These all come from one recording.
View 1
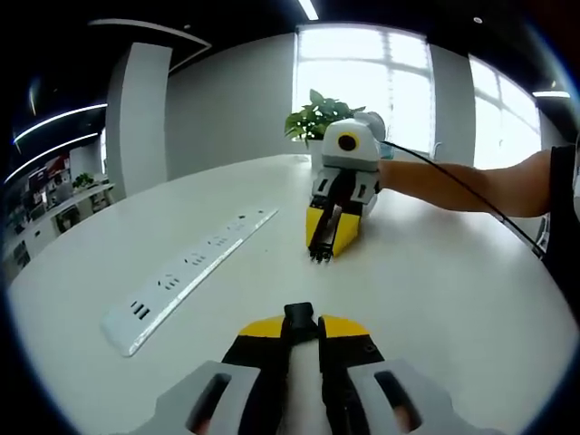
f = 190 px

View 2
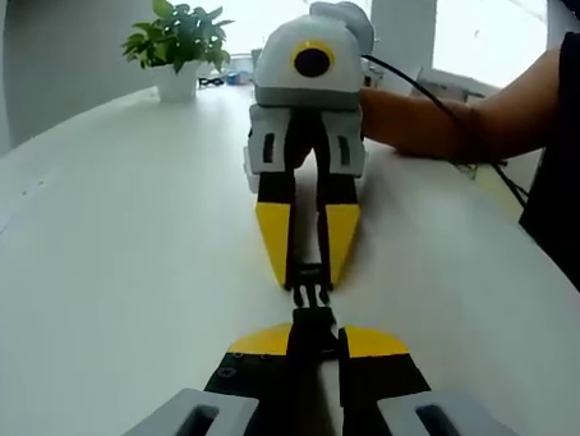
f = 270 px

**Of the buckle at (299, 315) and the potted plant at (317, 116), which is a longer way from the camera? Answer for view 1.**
the potted plant

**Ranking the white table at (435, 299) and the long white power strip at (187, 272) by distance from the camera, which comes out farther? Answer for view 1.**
the long white power strip

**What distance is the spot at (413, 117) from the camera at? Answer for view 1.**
about 171.8 centimeters

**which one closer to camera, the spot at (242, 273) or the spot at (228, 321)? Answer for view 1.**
the spot at (228, 321)

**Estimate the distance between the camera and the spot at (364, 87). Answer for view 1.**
about 173.8 centimeters

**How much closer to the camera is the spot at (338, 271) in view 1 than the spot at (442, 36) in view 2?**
157.2 centimeters

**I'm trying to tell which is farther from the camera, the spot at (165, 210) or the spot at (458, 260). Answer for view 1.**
the spot at (165, 210)

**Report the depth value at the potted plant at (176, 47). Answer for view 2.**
about 63.4 centimeters

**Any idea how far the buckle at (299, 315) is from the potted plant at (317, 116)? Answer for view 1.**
about 83.6 centimeters

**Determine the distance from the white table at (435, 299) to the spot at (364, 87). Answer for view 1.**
about 245.9 centimeters

